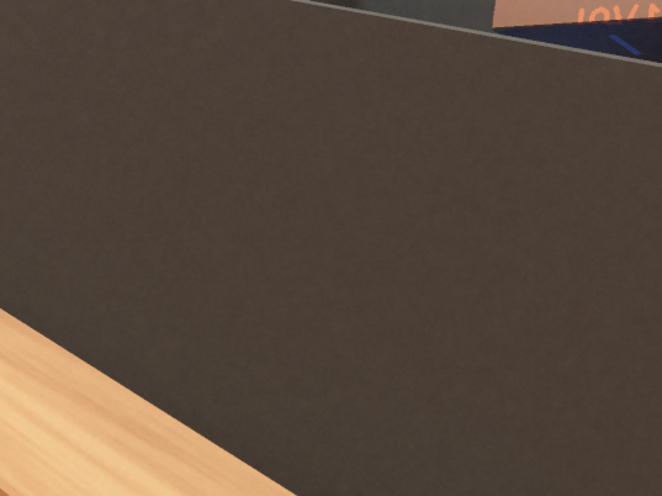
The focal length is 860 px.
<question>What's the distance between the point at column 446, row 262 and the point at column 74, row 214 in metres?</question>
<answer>Approx. 0.18 m</answer>
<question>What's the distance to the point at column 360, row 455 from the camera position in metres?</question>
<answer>Approx. 0.28 m</answer>
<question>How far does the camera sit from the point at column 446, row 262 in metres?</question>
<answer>Approx. 0.25 m</answer>
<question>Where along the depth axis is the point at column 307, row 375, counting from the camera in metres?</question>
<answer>Approx. 0.29 m</answer>
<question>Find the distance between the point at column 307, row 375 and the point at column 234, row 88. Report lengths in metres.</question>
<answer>Approx. 0.10 m</answer>
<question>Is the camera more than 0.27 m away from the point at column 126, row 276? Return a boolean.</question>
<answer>True</answer>
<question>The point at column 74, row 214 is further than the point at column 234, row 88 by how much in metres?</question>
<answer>Approx. 0.07 m</answer>
